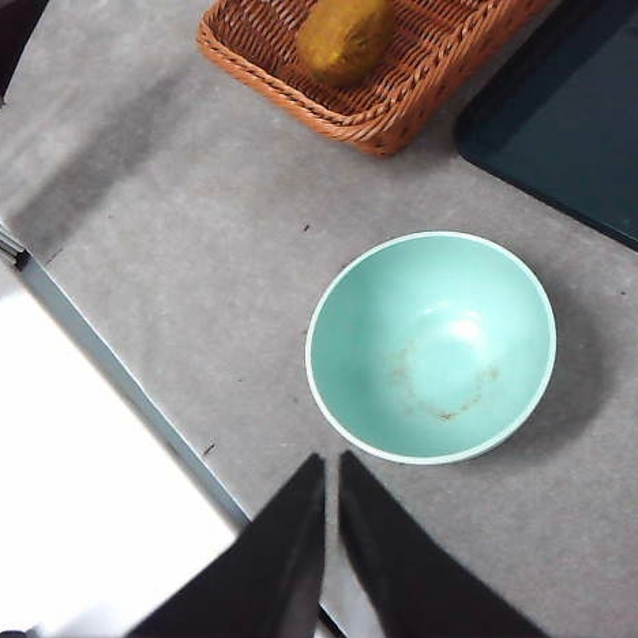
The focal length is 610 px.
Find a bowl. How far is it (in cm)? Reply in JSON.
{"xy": [432, 349], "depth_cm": 34.7}
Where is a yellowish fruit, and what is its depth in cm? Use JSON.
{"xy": [346, 37], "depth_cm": 40.9}
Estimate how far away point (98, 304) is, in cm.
44.8
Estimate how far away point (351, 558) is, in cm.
10.1
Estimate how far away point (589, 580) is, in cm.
28.0
